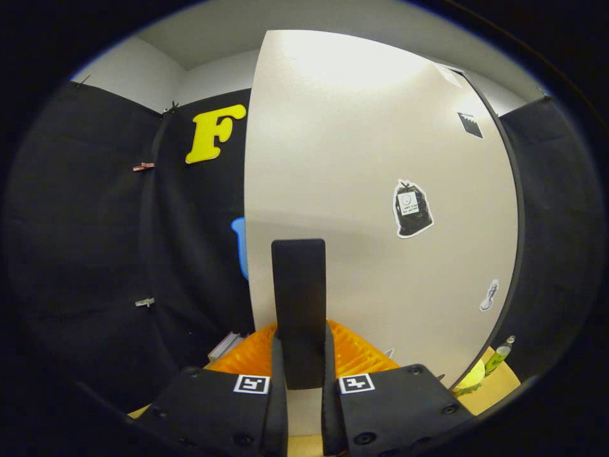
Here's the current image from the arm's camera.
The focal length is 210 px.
Q: How far is the surface at (166, 129) from where the picture was taken, in mm? Digits only.
A: 811
Q: Find the depth of the surface at (151, 251). Report lengths in mm. Digits only.
A: 732
Q: what is distance of the surface at (185, 317) to the camera
Report lengths in mm. Digits only.
A: 710
Q: Farther one, the surface at (279, 256) or the surface at (144, 317)?
A: surface at (144, 317)
Q: In this picture, how far from the camera is the surface at (169, 134), in mm? Digits only.
A: 809
